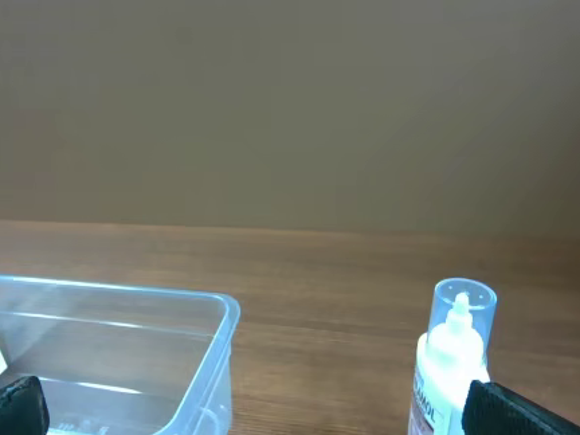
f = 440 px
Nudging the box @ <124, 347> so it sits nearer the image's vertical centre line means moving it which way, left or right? right
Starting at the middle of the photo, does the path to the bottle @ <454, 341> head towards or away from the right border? towards
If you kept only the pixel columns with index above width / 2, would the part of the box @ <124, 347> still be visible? no
